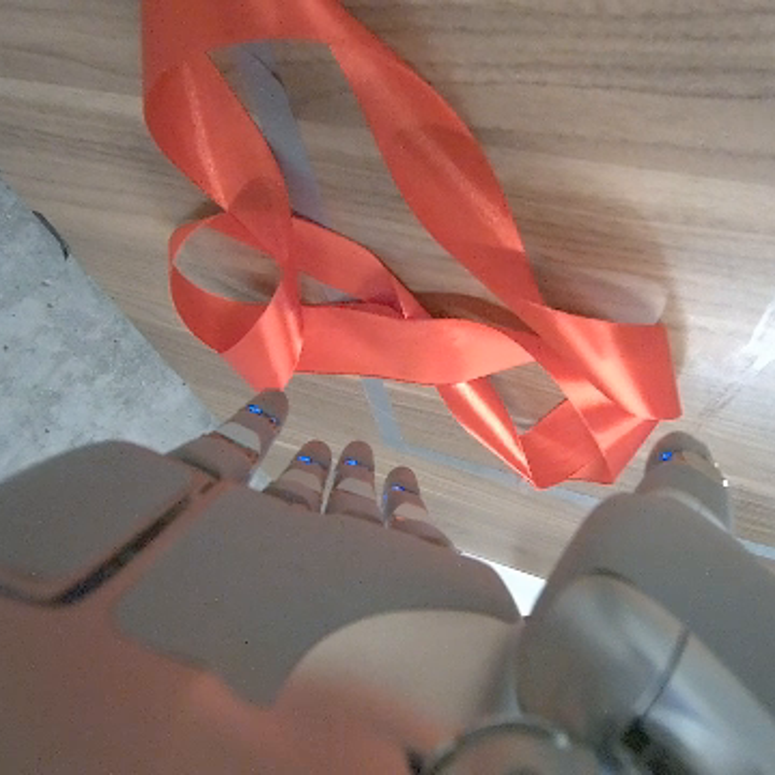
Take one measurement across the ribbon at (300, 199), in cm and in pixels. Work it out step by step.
Physical size ≈ 26.8 cm
Edges: (143, 42), (580, 479)
Size in the image = sqrt((580 - 143)^2 + (479 - 42)^2) = 618 px
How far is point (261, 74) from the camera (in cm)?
18.0
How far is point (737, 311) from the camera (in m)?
0.193
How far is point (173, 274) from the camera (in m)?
0.246
